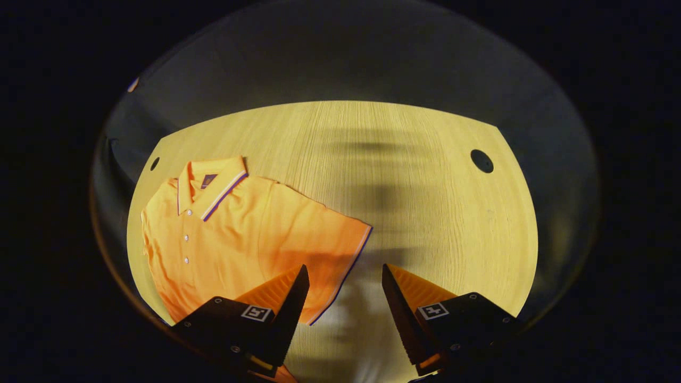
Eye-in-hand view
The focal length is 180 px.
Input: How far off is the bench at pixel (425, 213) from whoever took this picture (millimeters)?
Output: Approx. 197mm.
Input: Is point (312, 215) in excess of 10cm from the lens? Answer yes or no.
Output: Yes.
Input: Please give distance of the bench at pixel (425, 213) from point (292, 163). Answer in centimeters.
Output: Approx. 19.8cm.
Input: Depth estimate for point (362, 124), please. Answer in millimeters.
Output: Approx. 273mm.
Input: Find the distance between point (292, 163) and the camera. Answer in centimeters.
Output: Approx. 23.8cm.
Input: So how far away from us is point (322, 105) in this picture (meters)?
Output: Approx. 0.302m.
